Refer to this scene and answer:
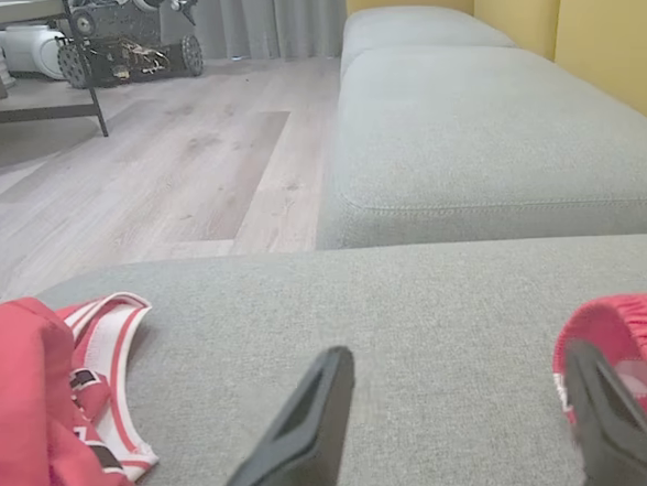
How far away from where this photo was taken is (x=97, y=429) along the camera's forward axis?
0.300 meters

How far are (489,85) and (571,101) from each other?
17.6 cm

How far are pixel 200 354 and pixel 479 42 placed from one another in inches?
61.59

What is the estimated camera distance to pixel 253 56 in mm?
3788

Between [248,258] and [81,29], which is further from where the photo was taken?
[81,29]

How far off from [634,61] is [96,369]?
110.4cm

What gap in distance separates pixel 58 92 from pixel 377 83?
246.5 cm

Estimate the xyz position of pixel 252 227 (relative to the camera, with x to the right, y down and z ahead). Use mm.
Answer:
(-169, -35, 1447)

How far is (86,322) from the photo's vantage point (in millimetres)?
358

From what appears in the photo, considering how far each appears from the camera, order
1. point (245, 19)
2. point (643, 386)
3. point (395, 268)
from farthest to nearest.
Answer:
point (245, 19)
point (395, 268)
point (643, 386)

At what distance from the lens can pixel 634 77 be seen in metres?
1.013

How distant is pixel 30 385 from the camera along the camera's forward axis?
23.7 cm

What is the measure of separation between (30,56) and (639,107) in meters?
3.234

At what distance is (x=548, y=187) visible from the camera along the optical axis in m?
0.625

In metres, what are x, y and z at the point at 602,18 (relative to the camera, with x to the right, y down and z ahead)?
(0.630, -0.522, 1.182)

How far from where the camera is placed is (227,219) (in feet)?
4.905

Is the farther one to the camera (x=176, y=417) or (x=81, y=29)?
(x=81, y=29)

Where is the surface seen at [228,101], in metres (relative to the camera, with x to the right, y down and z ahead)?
(-0.406, -0.626, 2.691)

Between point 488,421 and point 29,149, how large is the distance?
2.264 meters

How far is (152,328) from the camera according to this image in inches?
15.23

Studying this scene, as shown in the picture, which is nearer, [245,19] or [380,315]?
[380,315]

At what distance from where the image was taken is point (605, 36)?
1.154 meters

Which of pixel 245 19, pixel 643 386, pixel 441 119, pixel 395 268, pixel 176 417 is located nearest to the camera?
pixel 643 386
